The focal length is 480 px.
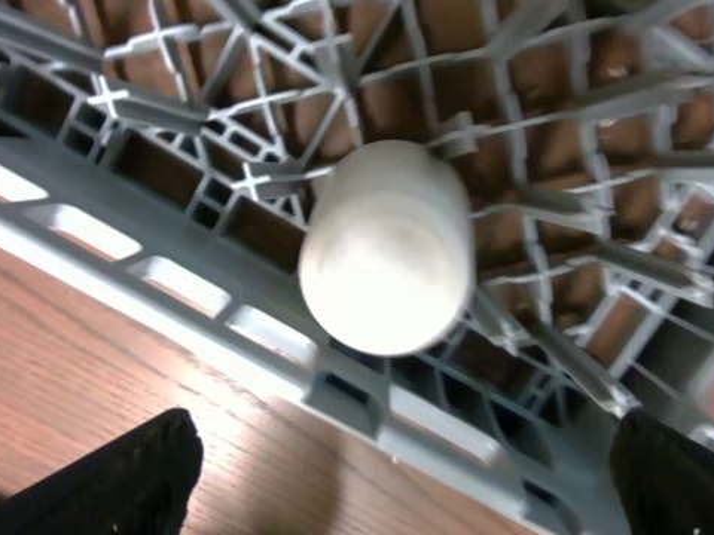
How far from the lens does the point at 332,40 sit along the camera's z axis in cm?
22.0

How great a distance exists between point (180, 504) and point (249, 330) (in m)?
0.087

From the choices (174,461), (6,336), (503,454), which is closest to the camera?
(174,461)

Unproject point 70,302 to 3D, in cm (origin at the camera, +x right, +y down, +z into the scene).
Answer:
(-15.3, 1.9, 27.2)

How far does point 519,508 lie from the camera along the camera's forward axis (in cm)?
17.8

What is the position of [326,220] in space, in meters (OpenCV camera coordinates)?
(-0.009, -0.015, 0.157)

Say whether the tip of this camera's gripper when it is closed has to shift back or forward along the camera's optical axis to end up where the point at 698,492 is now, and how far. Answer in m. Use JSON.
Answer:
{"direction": "back", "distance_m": 0.031}

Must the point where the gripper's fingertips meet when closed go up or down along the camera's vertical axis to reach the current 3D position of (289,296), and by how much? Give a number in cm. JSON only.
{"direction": "up", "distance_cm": 2.0}

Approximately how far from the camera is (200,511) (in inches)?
11.70

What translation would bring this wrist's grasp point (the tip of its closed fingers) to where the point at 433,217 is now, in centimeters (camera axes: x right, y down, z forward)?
(1.7, -5.0, 5.7)

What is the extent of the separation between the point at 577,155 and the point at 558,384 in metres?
0.123

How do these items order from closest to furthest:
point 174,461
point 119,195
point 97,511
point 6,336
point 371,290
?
point 97,511, point 174,461, point 371,290, point 119,195, point 6,336

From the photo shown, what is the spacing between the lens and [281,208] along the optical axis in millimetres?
242

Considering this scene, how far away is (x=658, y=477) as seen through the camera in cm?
7.4

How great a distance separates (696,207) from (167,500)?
0.879 ft

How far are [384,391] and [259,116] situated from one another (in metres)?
0.140

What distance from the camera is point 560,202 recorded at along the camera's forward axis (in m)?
0.183

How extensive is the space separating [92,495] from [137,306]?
10.3 cm

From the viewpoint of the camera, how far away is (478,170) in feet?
0.794

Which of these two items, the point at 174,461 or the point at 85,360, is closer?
the point at 174,461

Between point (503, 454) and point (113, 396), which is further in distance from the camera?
point (113, 396)

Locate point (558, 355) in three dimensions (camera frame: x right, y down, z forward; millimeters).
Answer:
(98, 43, 226)

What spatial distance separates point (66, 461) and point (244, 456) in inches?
4.02

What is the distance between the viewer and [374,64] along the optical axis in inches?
9.19

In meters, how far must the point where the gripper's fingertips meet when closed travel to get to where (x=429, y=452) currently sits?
0.088

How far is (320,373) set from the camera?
184 mm
